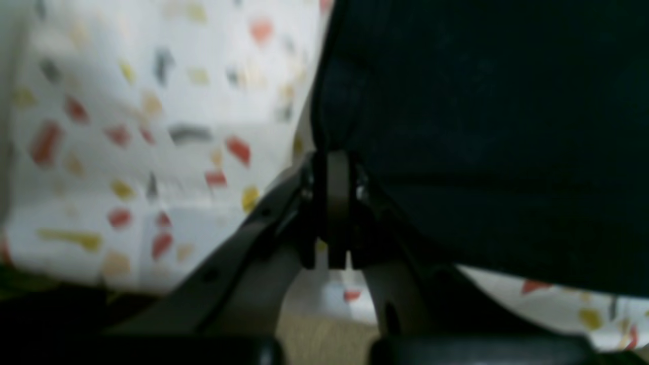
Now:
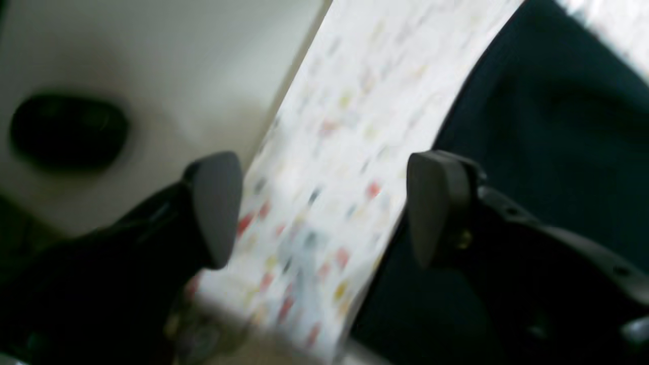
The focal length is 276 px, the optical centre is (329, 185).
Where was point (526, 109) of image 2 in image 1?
out of view
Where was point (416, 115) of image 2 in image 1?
out of view
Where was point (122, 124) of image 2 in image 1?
out of view
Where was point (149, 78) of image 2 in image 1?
out of view
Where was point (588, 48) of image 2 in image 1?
out of view
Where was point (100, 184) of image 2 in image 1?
out of view
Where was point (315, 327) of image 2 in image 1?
hidden
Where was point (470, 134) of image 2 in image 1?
out of view
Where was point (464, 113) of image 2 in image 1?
out of view
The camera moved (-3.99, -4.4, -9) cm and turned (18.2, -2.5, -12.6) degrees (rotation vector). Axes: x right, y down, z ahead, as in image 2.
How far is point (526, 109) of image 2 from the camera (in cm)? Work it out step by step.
Same point in image 1: out of view, so can't triangulate
Depth ≈ 24.3 cm
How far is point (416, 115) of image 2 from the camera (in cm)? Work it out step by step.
Same point in image 1: out of view, so can't triangulate
Depth ≈ 24.9 cm
